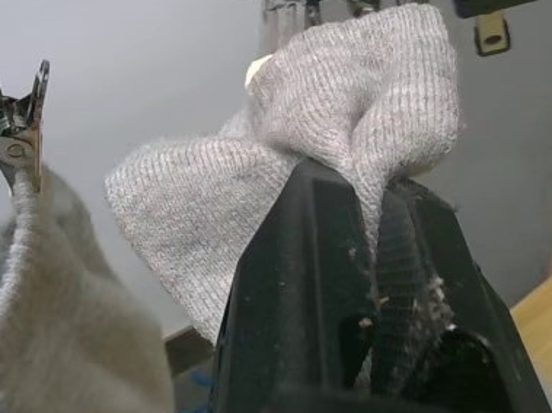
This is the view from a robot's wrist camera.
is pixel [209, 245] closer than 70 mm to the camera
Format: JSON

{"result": false}

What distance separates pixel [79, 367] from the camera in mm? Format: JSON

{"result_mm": 175}

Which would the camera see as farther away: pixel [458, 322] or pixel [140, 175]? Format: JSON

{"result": "pixel [140, 175]"}

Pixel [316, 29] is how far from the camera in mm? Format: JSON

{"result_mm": 116}

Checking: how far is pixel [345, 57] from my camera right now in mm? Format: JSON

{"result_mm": 108}

